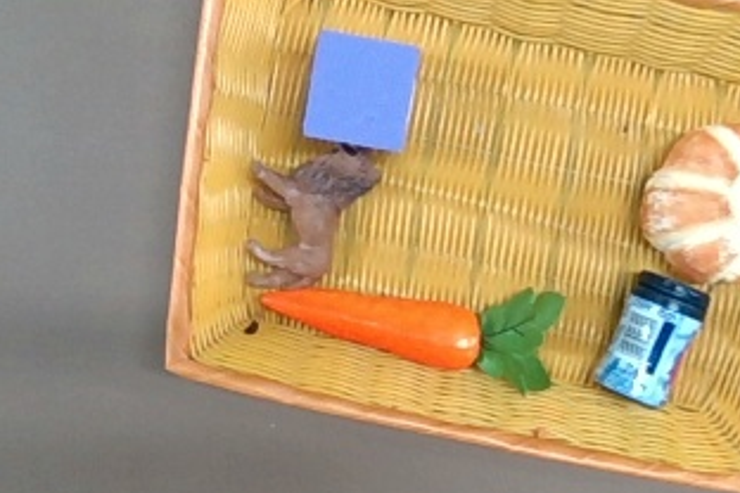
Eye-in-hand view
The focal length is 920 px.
distance camera to the carrot at <432, 333>: 581 millimetres
the yellow basket range from camera: 578 millimetres
the purple cube distance from viewpoint: 525 millimetres
estimated width of the purple cube: 60 millimetres
